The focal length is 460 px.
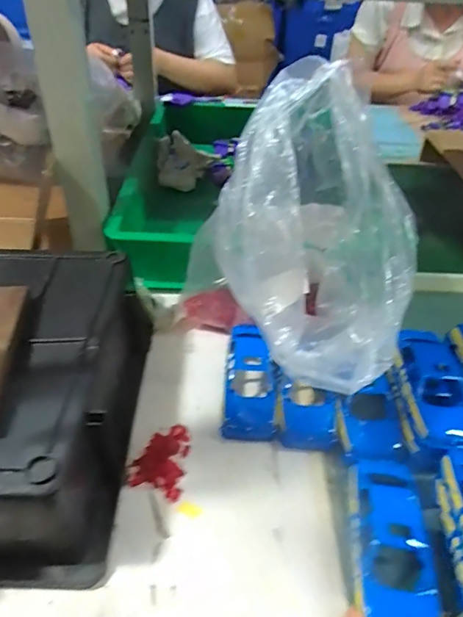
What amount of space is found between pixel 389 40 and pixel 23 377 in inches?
57.13

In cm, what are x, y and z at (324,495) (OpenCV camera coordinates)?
(7.6, 15.4, 37.5)

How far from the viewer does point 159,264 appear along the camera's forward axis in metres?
0.583

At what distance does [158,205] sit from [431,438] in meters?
0.532

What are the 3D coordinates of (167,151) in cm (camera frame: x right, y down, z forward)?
(-11.7, -29.0, 84.3)

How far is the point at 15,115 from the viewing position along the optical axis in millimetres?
587

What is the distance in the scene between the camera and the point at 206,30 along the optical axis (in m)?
1.320

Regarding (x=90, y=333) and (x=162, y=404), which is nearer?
(x=90, y=333)

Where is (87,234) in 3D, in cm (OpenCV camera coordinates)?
(-17.9, -9.2, 56.9)

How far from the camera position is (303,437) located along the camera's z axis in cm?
41.1

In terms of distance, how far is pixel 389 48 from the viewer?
1.367 metres

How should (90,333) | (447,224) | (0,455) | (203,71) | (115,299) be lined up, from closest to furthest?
(0,455) < (90,333) < (115,299) < (447,224) < (203,71)

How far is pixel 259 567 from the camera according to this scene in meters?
0.332

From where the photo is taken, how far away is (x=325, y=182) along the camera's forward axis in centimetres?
44.9

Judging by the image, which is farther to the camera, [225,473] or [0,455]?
[225,473]

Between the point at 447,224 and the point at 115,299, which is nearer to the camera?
the point at 115,299

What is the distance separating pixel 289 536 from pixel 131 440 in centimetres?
15.4

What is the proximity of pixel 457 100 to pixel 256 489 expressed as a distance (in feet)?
4.194

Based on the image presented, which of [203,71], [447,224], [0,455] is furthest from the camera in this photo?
[203,71]

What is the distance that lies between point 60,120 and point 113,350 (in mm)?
281

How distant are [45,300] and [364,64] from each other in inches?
53.81

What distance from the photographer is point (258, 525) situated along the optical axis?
0.354m

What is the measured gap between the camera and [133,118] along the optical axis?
870mm
